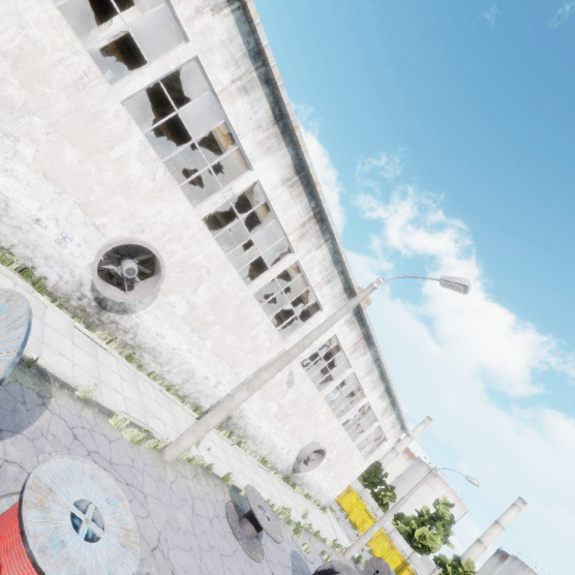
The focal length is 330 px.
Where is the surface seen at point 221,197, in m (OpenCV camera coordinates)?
(-2.37, -3.24, 11.93)

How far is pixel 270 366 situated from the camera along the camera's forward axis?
34.7 feet

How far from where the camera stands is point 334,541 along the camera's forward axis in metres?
21.8

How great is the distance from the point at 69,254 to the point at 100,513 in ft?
26.3

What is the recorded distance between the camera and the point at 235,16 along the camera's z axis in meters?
9.85

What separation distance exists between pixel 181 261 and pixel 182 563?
8803mm

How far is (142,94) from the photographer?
2203 centimetres

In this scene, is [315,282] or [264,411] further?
[264,411]

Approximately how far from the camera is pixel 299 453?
21.9m

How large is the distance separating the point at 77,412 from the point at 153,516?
9.76 ft

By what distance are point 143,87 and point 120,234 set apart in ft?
14.3

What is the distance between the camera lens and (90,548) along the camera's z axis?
425cm

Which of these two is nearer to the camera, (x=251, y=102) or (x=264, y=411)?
(x=251, y=102)

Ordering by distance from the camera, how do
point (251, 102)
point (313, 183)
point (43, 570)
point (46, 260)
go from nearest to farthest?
point (43, 570) → point (46, 260) → point (251, 102) → point (313, 183)

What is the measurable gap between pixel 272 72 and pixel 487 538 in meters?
81.3

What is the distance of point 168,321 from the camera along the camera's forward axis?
42.4 feet

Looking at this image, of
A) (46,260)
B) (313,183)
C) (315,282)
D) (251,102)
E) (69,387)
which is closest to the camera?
(69,387)

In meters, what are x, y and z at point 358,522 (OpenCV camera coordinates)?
(8.14, 27.20, 37.83)

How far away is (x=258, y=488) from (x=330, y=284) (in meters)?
10.6

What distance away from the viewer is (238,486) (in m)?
13.5

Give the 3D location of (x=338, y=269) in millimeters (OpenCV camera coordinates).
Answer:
(2527, -886, 16518)

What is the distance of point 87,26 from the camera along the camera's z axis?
2153cm

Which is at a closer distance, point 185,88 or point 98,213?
point 98,213
